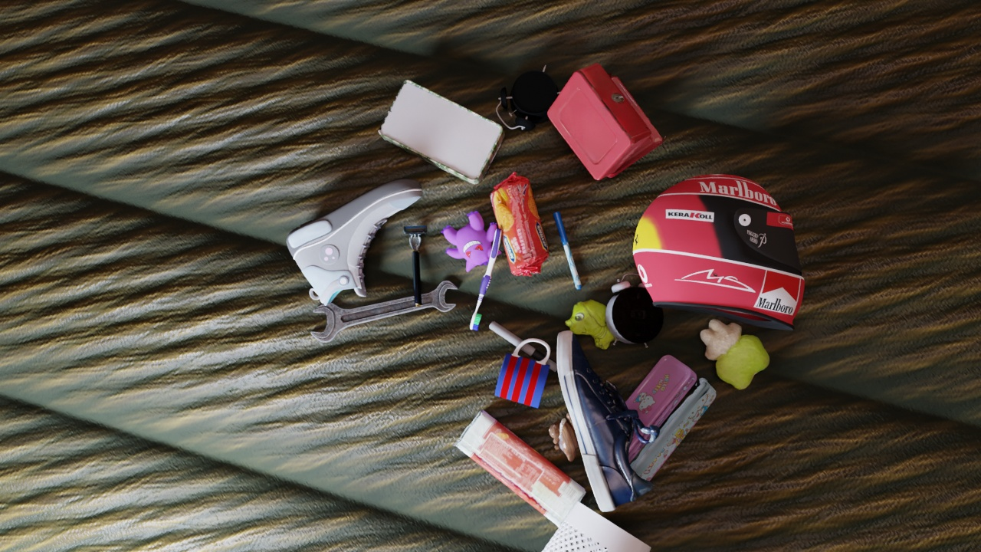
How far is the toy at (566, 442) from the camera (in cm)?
118.6
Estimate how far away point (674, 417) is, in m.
1.14
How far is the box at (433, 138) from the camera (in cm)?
124.9
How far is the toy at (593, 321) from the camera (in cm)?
120.3
